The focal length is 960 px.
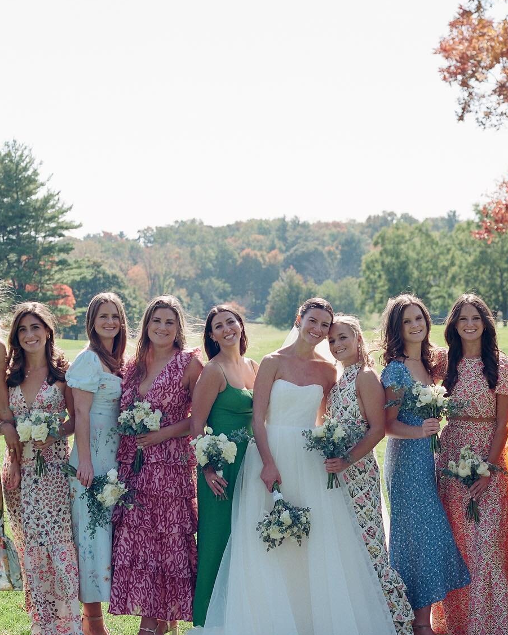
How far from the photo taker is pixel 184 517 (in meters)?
6.92

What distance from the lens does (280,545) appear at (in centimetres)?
662

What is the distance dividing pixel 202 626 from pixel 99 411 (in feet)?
5.38

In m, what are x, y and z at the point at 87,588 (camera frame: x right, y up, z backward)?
(-1.16, -1.88, -6.84)

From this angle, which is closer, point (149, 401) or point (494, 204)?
point (149, 401)

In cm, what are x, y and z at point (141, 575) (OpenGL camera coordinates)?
(-78, -178, -680)

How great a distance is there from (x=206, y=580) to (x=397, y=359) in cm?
204

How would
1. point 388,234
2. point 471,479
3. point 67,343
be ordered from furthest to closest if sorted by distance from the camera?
point 388,234 → point 67,343 → point 471,479

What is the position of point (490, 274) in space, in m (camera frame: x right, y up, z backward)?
(15.09, 2.72, -61.45)

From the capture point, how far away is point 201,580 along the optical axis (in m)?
6.76

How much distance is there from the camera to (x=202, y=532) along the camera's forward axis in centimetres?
687

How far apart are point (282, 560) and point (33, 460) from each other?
187 centimetres

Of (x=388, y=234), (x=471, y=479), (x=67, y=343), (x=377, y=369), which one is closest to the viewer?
(x=471, y=479)

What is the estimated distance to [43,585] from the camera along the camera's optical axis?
6765 mm

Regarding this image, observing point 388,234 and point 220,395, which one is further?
point 388,234

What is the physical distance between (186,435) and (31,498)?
1170mm

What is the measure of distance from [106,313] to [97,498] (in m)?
1.32

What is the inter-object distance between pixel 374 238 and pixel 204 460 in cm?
7176

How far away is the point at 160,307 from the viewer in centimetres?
703

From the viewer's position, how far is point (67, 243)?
53.9m

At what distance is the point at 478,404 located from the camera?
6.83 meters

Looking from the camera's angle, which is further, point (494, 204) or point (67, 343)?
point (67, 343)

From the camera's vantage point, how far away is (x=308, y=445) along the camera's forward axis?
656 centimetres
